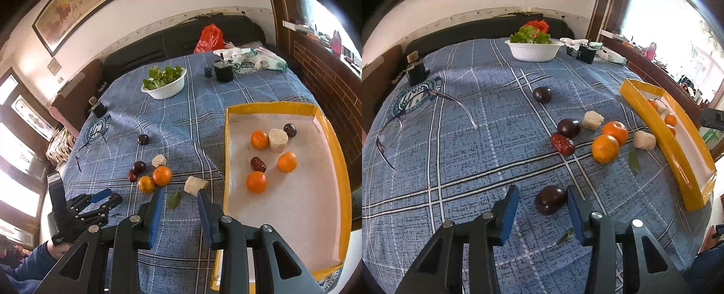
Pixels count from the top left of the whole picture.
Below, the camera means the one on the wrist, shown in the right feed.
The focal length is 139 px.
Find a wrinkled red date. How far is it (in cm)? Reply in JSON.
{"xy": [563, 143], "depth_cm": 14.9}
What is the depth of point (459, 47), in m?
0.356
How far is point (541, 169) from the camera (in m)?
0.145
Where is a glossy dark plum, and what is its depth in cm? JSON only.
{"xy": [551, 201], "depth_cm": 10.5}
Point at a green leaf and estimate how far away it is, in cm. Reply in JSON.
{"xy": [634, 160], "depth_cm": 17.1}
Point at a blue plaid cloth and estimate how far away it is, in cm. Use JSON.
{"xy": [470, 145], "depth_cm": 14.9}
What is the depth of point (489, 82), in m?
0.221
